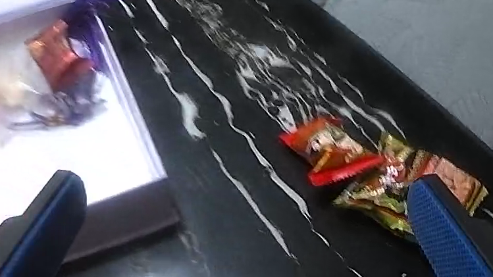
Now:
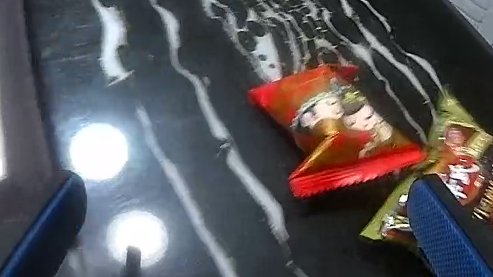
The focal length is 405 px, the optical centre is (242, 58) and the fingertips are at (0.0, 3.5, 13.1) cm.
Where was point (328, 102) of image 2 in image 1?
[325, 135]
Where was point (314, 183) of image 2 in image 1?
[322, 178]
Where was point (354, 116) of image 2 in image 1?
[340, 141]
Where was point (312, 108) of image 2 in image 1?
[316, 138]
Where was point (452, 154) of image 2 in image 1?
[387, 161]
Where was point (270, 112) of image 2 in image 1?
[291, 147]
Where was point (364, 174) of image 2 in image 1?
[348, 172]
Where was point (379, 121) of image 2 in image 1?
[355, 143]
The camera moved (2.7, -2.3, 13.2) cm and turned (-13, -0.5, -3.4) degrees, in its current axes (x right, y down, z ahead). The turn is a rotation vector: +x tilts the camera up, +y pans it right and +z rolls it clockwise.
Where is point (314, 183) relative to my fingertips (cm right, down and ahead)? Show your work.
Match in image 1: (322, 178)
Lens distortion: small
Without the rotation = (322, 178) rotated by (13, 0.5, 3.4) degrees = (318, 87)
Disparity in y = 87 − 183 = -96 px
Pixels from centre = 87 − 58 = 29 px
Depth = (focal length × move down − pixels from centre × move ahead) / disparity = (405 × (-2.3) − 29 × 13.2) / (-96) = (-931.5 − 382.8) / (-96) = -1314.3 / (-96) = 13.7 cm
Right of the camera ≈ 2.6 cm
Down from the camera ≈ 4.4 cm
Offset = (right, down, depth) − fingertips = (2.6, 4.4, 13.7) − (0.0, 3.5, 13.1) = (2.6, 0.9, 0.6) cm
Would closing now pinch that exact spot? maybe
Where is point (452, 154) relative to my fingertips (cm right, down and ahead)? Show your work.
Match in image 1: (387, 161)
Lens distortion: large, but it has little effect on this depth
Without the rotation = (387, 161) rotated by (13, 0.5, 3.4) degrees = (383, 75)
Disparity in y = 75 − 154 = -79 px
Pixels from centre = 75 − 58 = 17 px
Depth = (focal length × move down − pixels from centre × move ahead) / disparity = (405 × (-2.3) − 17 × 13.2) / (-79) = (-931.5 − 224.4) / (-79) = -1155.9 / (-79) = 14.6 cm
Right of the camera ≈ 8.5 cm
Down from the camera ≈ 4.0 cm
Offset = (right, down, depth) − fingertips = (8.5, 4.0, 14.6) − (0.0, 3.5, 13.1) = (8.5, 0.5, 1.5) cm
Would closing now pinch that exact spot? no
